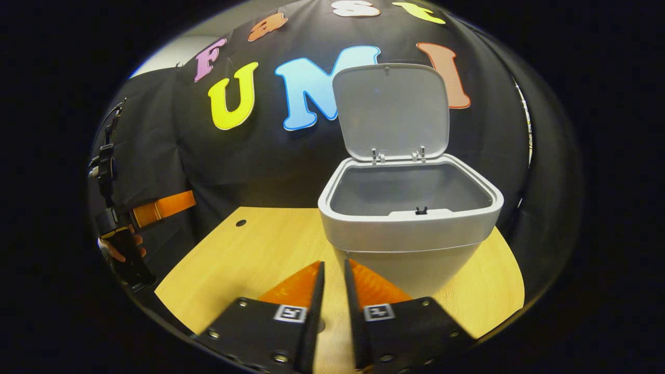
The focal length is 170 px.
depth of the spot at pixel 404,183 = 0.30 m
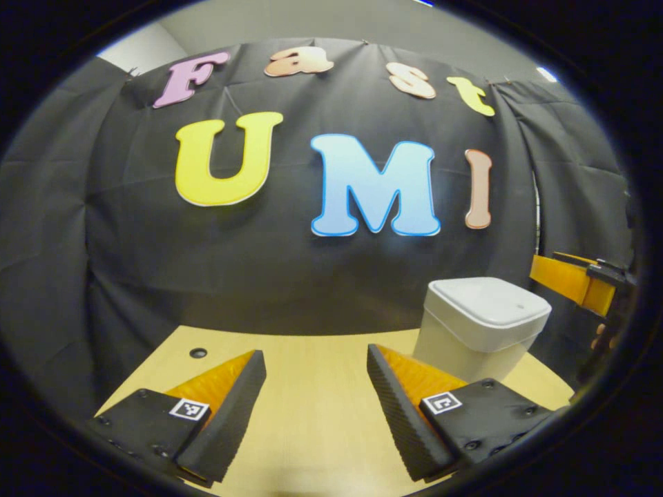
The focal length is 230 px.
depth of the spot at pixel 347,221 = 0.60 m
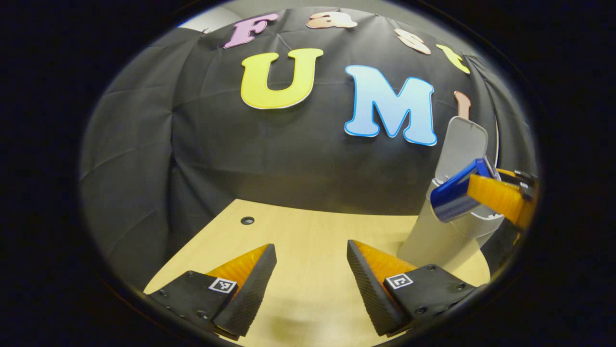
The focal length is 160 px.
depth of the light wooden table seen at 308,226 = 0.59 m
